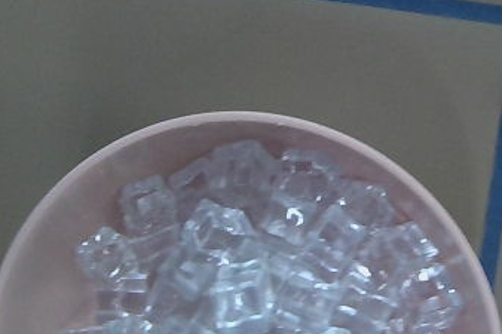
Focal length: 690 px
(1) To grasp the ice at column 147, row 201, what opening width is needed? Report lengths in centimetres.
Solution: 2.4 centimetres
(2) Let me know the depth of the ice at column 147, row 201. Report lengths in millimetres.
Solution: 311 millimetres
